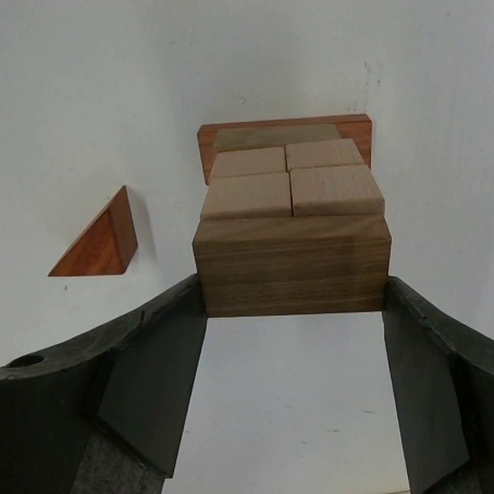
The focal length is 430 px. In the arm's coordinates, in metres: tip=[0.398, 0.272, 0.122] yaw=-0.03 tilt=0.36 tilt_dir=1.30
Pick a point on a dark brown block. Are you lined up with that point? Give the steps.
Dark brown block: pixel (293, 263)
Spot straight below the gripper: (294, 283)
Error right in the image ≈ 0.000 m
Error up in the image ≈ 0.015 m
Image right, in the arm's axes = (cos(yaw), sin(yaw)) = (cos(-0.03), sin(-0.03)) = (1.000, -0.030)
Image up, in the arm's axes = (-sin(yaw), cos(yaw)) = (0.030, 1.000)
Move = error right × image right + error up × image up = 0.000 × (1.000, -0.030) + 0.015 × (0.030, 1.000) = (0.000, 0.015) m
Goal = tip + move = (0.398, 0.272) + (0.000, 0.015) = (0.398, 0.287) m
Distance to move = √(0.000² + 0.015²) = 0.015 m
Lined up (within 0.02 m)? 0.015 < 0.02, so yes
